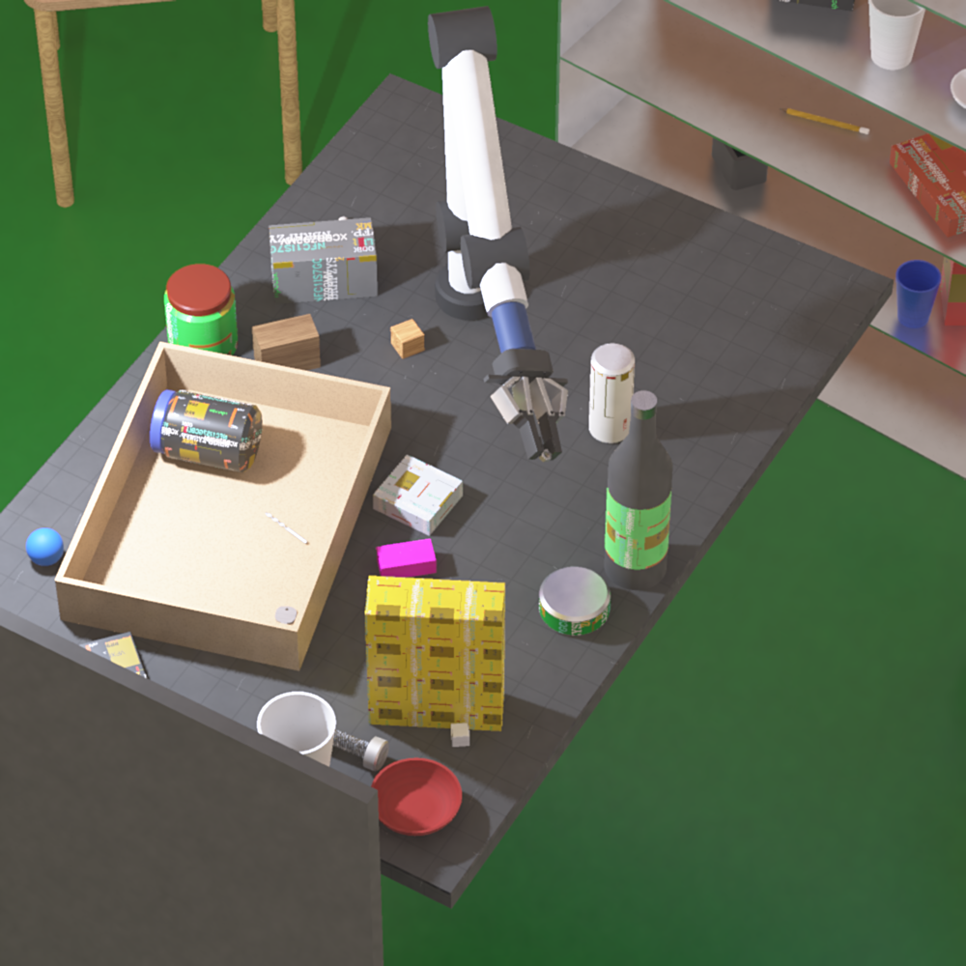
- From the camera, how far is the bolt near (363, 749)? A rough figure will do.
- approximately 4.3m
- How far back from the lens is the block near (407, 559)? A rough figure will do.
- approximately 4.5m
- What depth does the camera see the box near (417, 495) at? A rough figure will do.
- approximately 4.6m
- Depth comparison between the spot at pixel (500, 700) and the spot at pixel (552, 781): which is farther?
- the spot at pixel (552, 781)
- Depth-wise, the spot at pixel (231, 87) or the spot at pixel (167, 604): which comes first?
- the spot at pixel (167, 604)
- Which is at a greater distance from the camera, the spot at pixel (426, 725) or the spot at pixel (573, 763)?
- the spot at pixel (573, 763)
